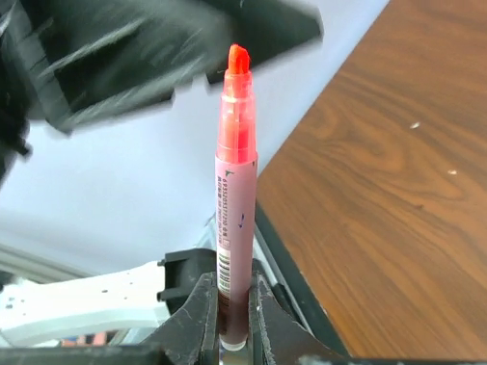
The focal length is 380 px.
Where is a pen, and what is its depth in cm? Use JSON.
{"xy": [235, 154], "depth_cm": 9.3}
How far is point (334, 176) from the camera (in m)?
0.503
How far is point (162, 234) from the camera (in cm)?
73.0
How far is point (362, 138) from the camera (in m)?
0.487
